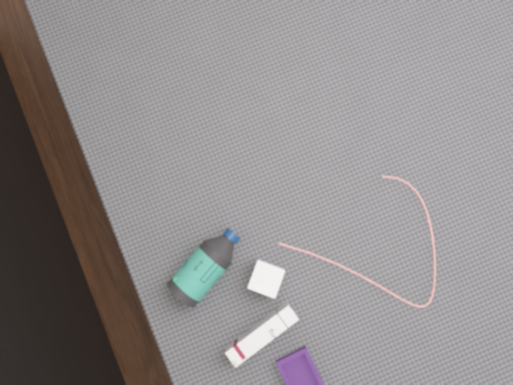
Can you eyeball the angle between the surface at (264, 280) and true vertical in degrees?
90°
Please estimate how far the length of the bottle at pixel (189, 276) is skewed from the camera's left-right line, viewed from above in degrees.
49°
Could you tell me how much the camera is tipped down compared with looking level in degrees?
84°
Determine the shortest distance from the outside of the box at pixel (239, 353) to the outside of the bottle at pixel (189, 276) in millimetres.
92 mm
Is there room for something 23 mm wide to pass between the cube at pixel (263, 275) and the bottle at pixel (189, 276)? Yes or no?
yes
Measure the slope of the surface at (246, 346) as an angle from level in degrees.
1°
